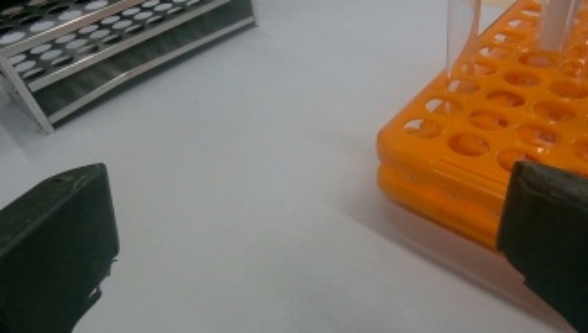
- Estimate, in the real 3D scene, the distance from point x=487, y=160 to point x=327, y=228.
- 8.5 centimeters
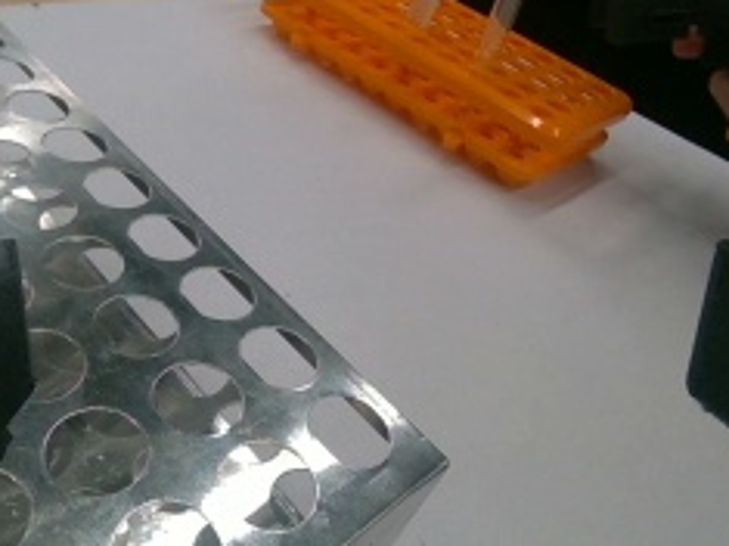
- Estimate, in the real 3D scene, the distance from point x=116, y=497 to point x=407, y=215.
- 26.2 centimeters
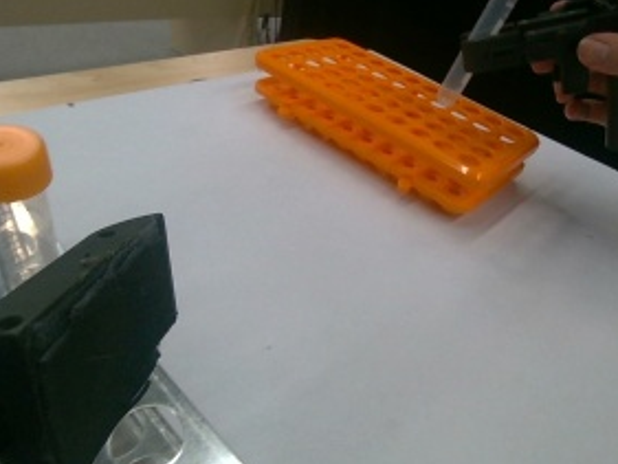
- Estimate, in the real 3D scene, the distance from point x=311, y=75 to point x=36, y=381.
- 39.4 centimeters
